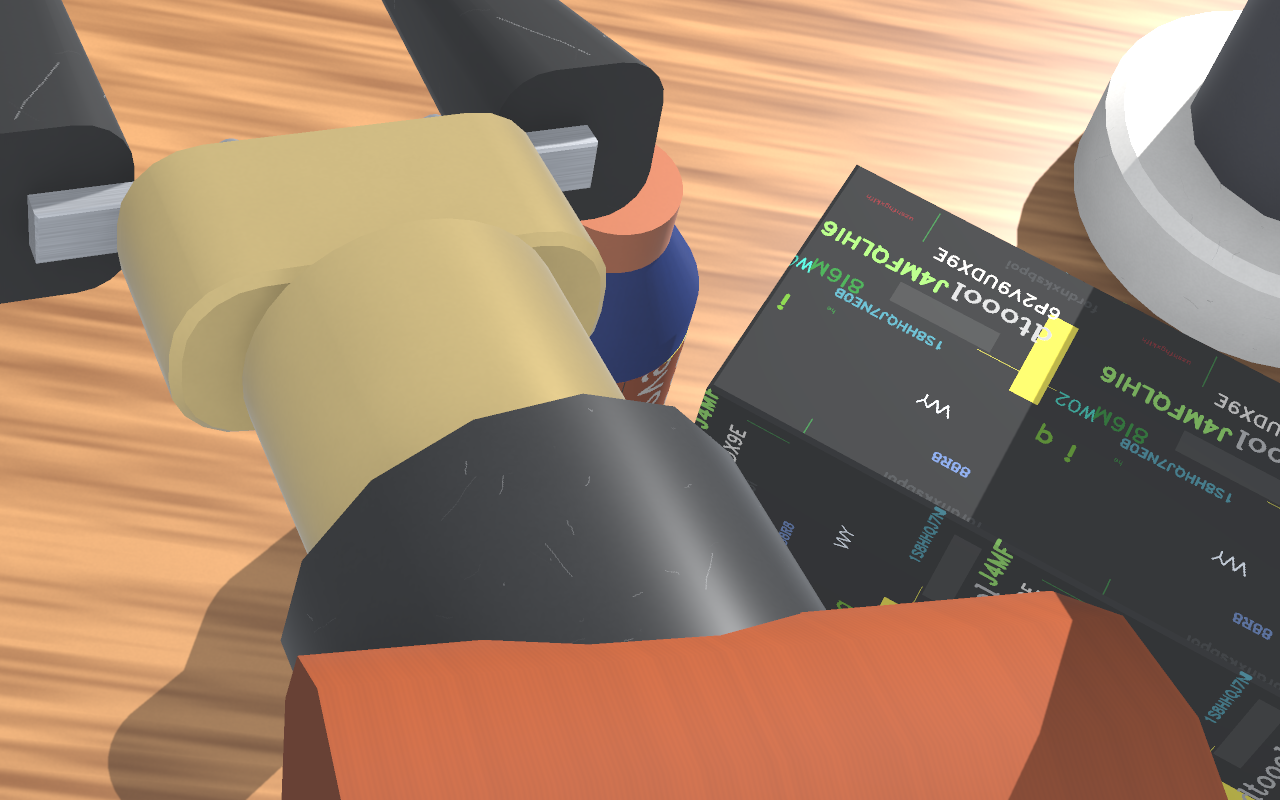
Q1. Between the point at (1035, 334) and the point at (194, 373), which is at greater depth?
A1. the point at (1035, 334)

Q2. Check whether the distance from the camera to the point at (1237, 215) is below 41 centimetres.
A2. no

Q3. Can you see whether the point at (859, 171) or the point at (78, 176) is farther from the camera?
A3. the point at (859, 171)

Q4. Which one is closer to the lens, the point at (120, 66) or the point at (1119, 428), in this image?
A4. the point at (1119, 428)

